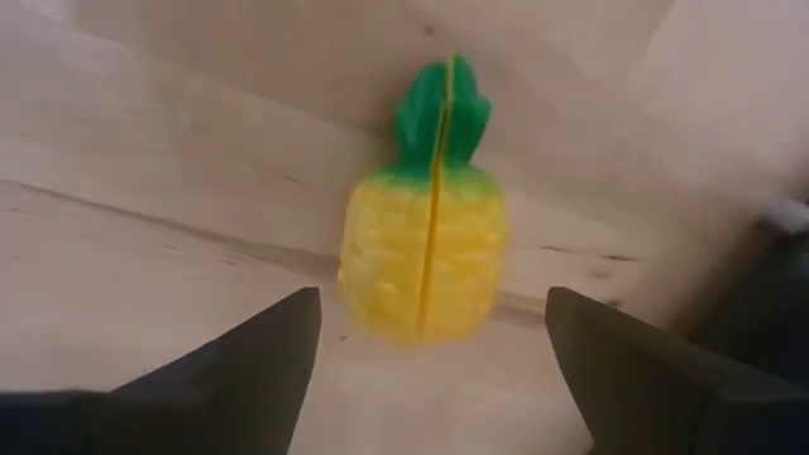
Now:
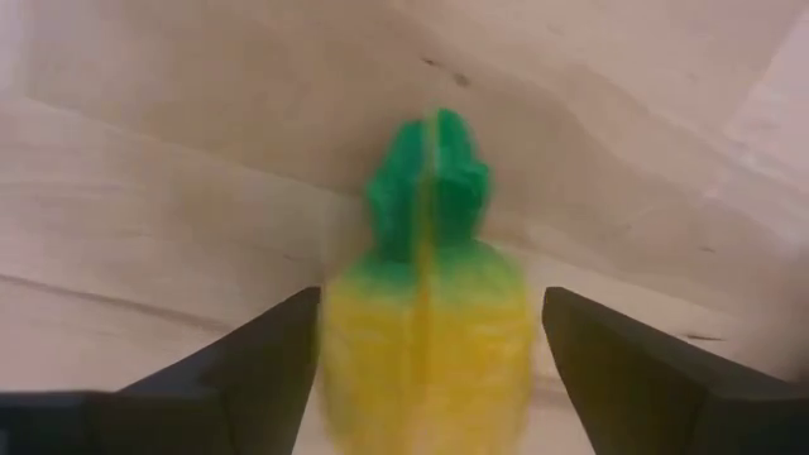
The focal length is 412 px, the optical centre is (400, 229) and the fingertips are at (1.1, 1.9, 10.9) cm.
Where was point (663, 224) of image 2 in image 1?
[586, 159]
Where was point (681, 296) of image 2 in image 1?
[603, 221]
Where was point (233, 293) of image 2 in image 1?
[245, 212]
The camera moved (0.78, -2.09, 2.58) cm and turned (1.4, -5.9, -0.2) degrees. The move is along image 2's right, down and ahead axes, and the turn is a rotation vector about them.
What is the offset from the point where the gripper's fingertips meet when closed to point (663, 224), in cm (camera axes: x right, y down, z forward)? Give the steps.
In image 1: (586, 159)
Lens distortion: small
Corrected for the turn = (586, 159) rotated by (-1.4, 5.9, 0.2) degrees = (639, 167)
Parallax in y = 167 - 224 = -57 px
Pixels from centre = 167 - 229 = -62 px
Depth = (focal length · move down - pixels from centre · move ahead) / parallax = (412 · (-2.09) - (-62) · 2.58) / (-57) = (-861.08 - (-159.96)) / (-57) = -701.12 / (-57) = 12.3 cm
Right of the camera = (x - centre x) · depth / focal length = (663 - 400) · 12.3 / 412 = 7.9 cm
Down from the camera = (y - centre y) · depth / focal length = (224 - 229) · 12.3 / 412 = -0.1 cm
From the fingertips = (right, down, depth) - fingertips = (7.9, -0.1, 12.3) - (1.1, 1.9, 10.9) = (6.8, -2.0, 1.4) cm
Between the fingers? no
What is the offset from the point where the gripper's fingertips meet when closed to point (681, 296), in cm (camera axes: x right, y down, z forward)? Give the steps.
In image 1: (603, 221)
Lens distortion: small
Corrected for the turn = (603, 221) rotated by (-1.4, 5.9, 0.2) degrees = (659, 232)
Parallax in y = 232 - 296 = -64 px
Pixels from centre = 232 - 229 = 3 px
Depth = (focal length · move down - pixels from centre · move ahead) / parallax = (412 · (-2.09) - 3 · 2.58) / (-64) = (-861.08 - 7.74) / (-64) = -868.82 / (-64) = 13.6 cm
Right of the camera = (x - centre x) · depth / focal length = (681 - 400) · 13.6 / 412 = 9.3 cm
Down from the camera = (y - centre y) · depth / focal length = (296 - 229) · 13.6 / 412 = 2.2 cm
From the fingertips = (right, down, depth) - fingertips = (9.3, 2.2, 13.6) - (1.1, 1.9, 10.9) = (8.2, 0.3, 2.7) cm
Between the fingers? no
